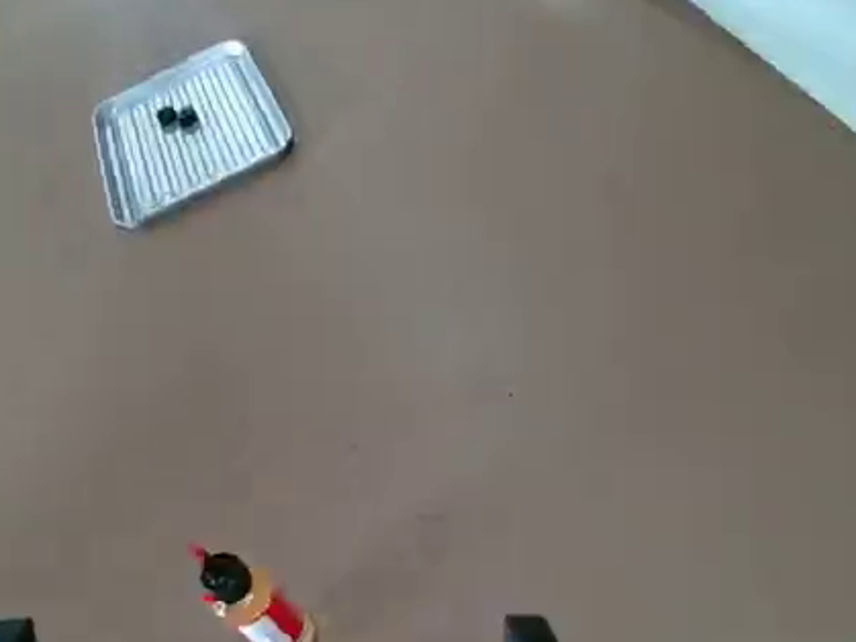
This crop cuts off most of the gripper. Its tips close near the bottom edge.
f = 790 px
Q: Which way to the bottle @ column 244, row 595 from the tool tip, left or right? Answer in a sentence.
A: Aligning the TCP with the bottle @ column 244, row 595 requires a shift to the left.
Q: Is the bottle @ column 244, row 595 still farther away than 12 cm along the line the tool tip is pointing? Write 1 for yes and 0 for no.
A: 1
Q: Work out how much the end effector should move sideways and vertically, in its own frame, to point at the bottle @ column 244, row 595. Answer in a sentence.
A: The alignment correction needed for the bottle @ column 244, row 595 in gripper coordinates is 3.2 cm left and 10.2 cm down.
